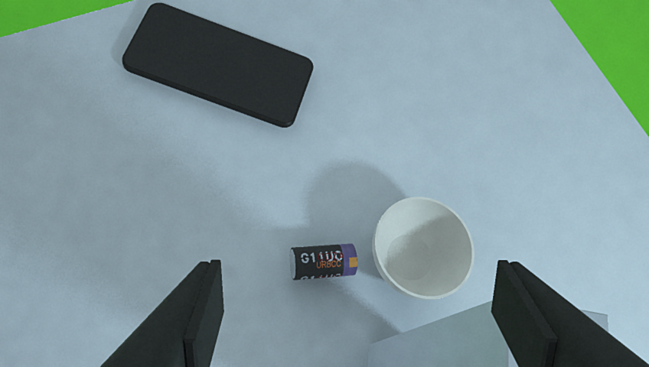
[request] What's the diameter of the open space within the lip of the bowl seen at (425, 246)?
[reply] ~0.079 metres.
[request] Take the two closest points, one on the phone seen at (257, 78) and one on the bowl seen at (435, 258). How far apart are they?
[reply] ~0.117 metres.
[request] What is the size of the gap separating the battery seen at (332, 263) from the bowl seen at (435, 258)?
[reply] ~0.013 metres.
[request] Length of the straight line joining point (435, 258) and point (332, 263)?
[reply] ~0.098 metres.
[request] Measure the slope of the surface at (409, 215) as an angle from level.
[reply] ~54 deg.
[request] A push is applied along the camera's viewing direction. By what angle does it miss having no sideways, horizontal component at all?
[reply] ~25 deg.
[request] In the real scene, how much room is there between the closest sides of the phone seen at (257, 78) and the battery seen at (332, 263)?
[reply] ~0.113 metres.
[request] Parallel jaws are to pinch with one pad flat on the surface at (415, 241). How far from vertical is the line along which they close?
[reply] ~1 deg.
